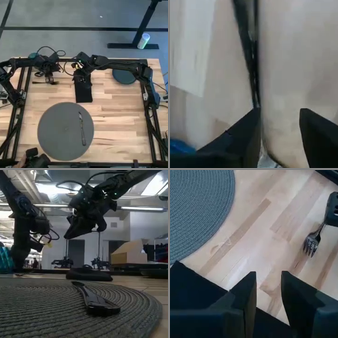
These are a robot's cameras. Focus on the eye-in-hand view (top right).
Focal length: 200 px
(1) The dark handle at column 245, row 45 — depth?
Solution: 11.6 cm
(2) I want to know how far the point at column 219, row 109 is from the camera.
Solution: 13.8 cm
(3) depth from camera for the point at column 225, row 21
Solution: 11.5 cm
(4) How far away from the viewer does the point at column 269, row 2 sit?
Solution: 10.3 cm
